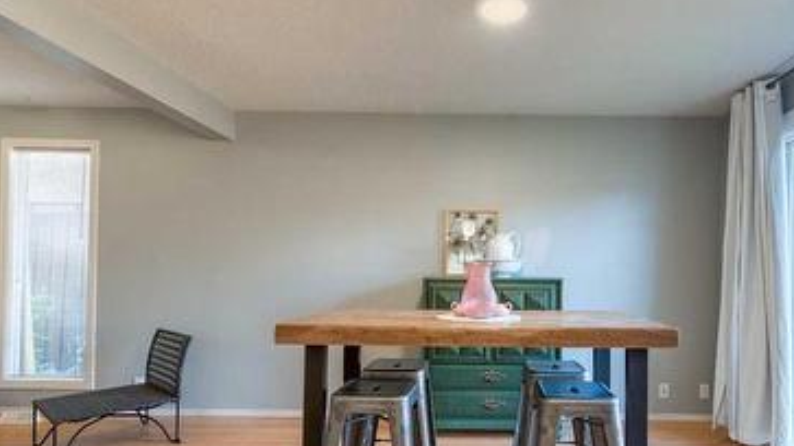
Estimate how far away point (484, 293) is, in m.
2.328
